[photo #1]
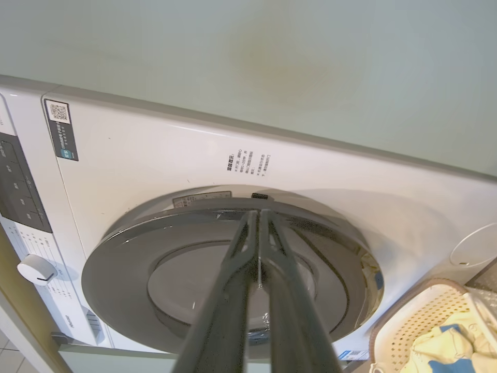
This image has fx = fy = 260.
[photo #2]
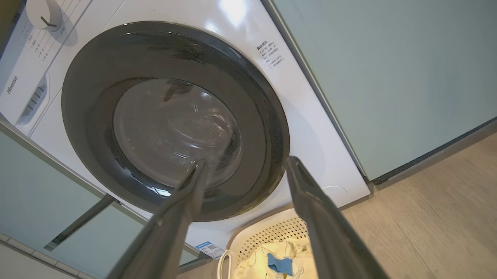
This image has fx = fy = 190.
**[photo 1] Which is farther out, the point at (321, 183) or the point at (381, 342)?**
point at (381, 342)

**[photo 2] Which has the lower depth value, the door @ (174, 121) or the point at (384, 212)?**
door @ (174, 121)

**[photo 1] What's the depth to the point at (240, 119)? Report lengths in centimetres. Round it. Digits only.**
26

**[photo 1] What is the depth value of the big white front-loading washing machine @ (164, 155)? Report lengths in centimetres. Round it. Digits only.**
28

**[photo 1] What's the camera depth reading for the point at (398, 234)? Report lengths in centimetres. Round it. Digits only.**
37

